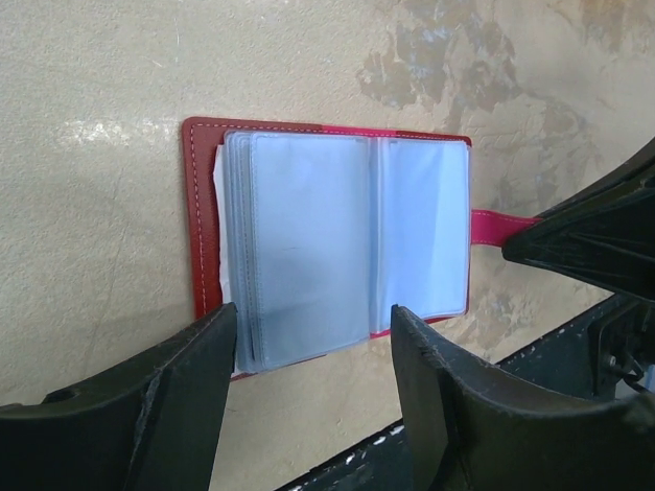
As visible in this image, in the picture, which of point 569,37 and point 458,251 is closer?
point 458,251

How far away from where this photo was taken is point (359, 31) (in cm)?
18.4

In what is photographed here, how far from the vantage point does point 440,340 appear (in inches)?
4.19

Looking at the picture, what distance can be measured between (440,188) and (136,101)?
144 mm

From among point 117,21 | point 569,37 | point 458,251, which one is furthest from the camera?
point 569,37

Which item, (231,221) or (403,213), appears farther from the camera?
(403,213)

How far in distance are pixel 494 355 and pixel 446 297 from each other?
0.293 feet

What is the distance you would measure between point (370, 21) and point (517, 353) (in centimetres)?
24.3

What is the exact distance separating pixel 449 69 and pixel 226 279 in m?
0.163

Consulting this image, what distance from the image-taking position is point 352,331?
0.613 ft

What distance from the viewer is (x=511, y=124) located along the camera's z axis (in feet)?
0.839

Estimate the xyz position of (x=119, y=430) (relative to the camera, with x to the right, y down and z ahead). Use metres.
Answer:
(-0.034, 0.030, 0.066)

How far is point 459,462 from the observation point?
7.1cm

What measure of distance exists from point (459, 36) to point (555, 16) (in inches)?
4.05

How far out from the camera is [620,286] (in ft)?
0.685

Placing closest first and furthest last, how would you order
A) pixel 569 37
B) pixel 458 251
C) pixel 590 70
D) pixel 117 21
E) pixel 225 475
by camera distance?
pixel 117 21
pixel 225 475
pixel 458 251
pixel 569 37
pixel 590 70

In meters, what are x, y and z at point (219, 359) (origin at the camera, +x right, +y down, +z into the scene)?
(-0.033, 0.035, 0.124)

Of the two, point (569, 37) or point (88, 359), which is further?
point (569, 37)

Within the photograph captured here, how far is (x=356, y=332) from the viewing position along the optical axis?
188 mm

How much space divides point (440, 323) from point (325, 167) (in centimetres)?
12.7

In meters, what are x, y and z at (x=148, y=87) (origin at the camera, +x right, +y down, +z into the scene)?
(-0.061, -0.054, 0.139)

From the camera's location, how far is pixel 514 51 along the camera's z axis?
0.248 m

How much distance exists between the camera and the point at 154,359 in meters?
0.092
